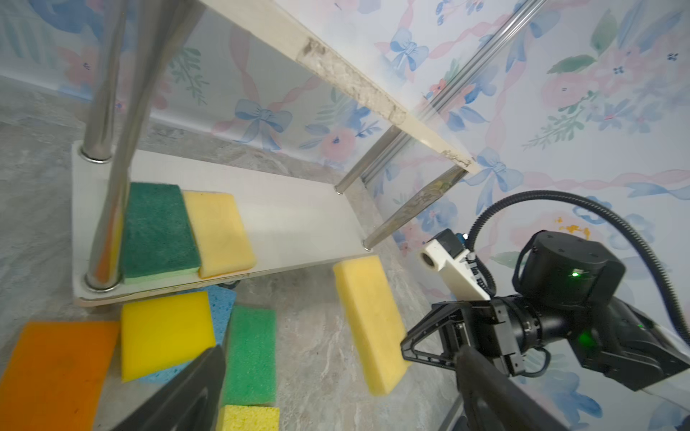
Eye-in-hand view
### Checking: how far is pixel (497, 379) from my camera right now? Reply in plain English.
Somewhere near 74mm.

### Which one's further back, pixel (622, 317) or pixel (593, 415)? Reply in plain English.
Farther: pixel (593, 415)

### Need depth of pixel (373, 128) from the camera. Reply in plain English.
Roughly 813mm.

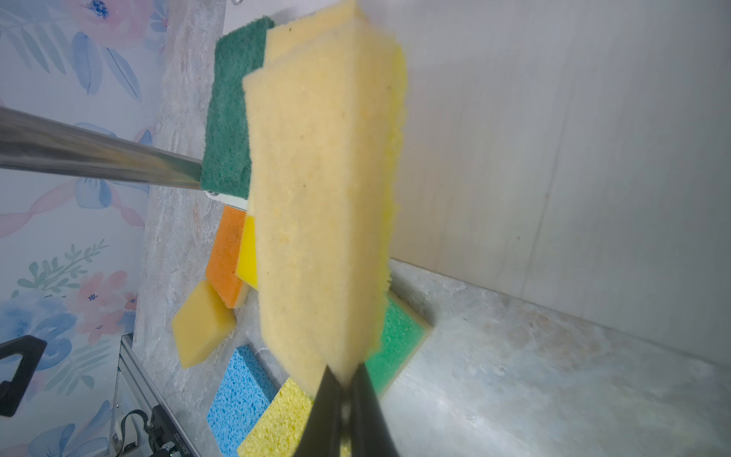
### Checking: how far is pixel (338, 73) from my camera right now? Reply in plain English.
Somewhere near 64mm.

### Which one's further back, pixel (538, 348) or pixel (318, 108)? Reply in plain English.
Farther: pixel (538, 348)

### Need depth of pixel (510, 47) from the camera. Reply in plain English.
Roughly 109mm.

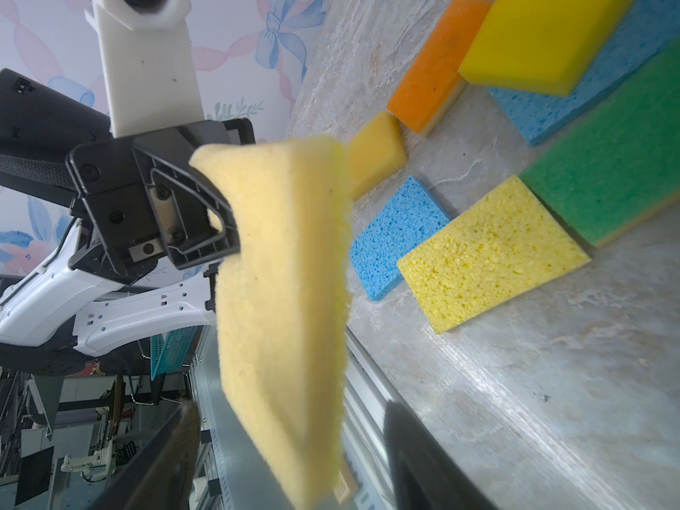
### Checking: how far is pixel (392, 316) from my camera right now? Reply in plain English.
Somewhere near 345mm.

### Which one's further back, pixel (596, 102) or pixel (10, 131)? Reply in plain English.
Farther: pixel (596, 102)

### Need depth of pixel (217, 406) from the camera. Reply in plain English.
Roughly 664mm.

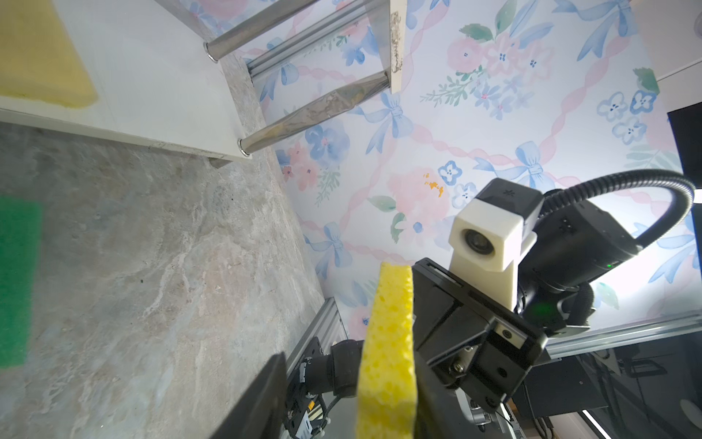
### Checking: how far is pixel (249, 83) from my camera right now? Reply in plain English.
Somewhere near 700mm.

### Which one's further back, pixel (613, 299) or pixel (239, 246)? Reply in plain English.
Farther: pixel (613, 299)

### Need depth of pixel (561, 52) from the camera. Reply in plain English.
Roughly 619mm.

